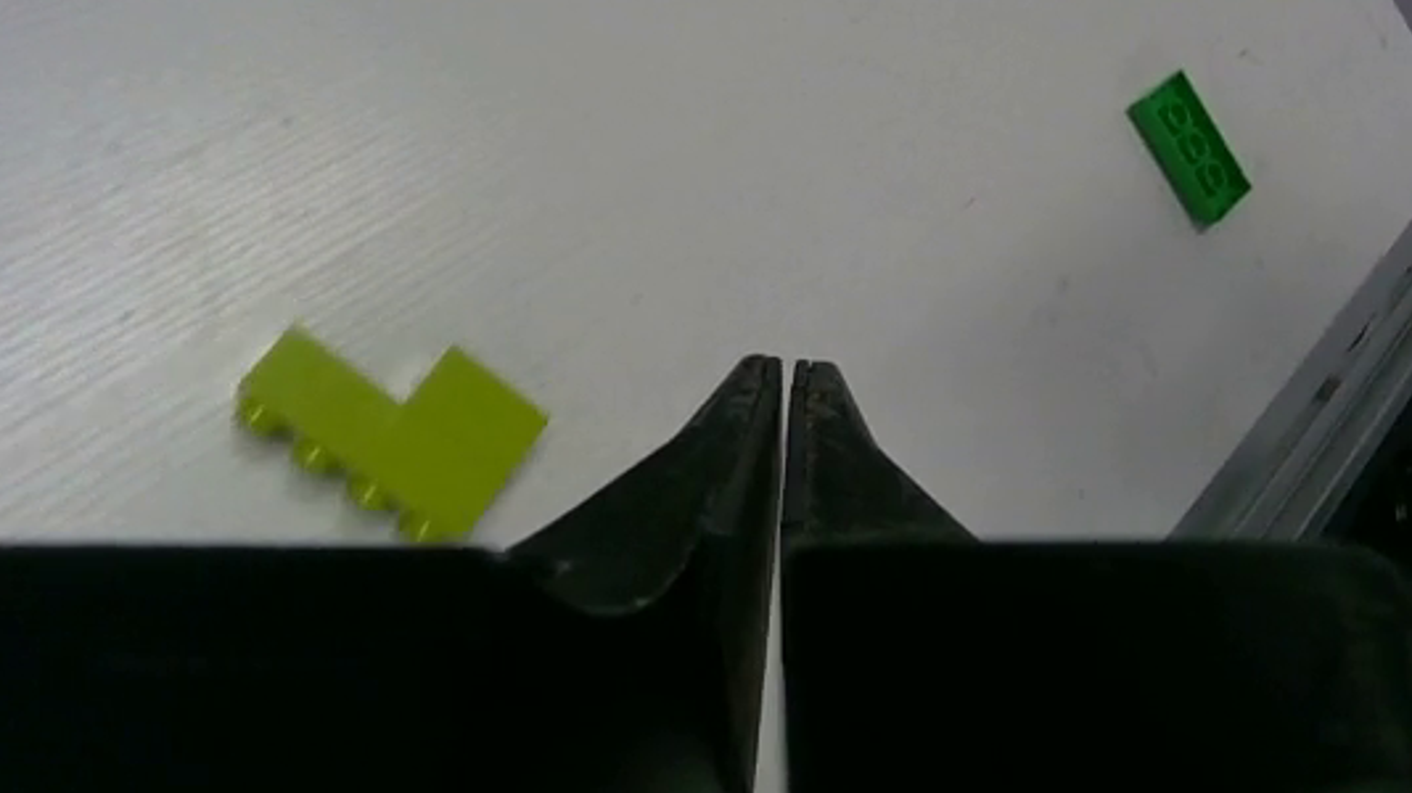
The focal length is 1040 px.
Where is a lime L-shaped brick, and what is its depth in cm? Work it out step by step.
Location: (429, 455)
Opposite edges: (277, 341), (501, 486)
Size in the image = sqrt((501 - 277)**2 + (486 - 341)**2) = 267 px
Real size ~ 6.3 cm
Depth = focal length * real size / size in the image = 1040 * 6.3 / 267 = 24.5 cm
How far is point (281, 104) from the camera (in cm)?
28.2
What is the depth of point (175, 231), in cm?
26.3
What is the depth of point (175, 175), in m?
0.266
